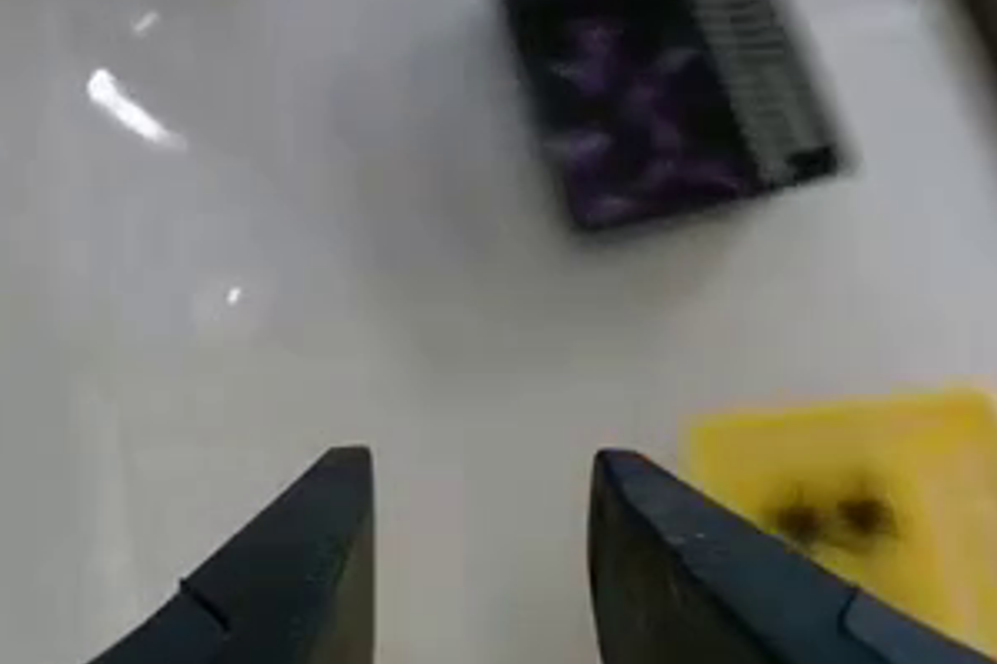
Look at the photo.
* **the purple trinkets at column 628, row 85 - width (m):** 0.08
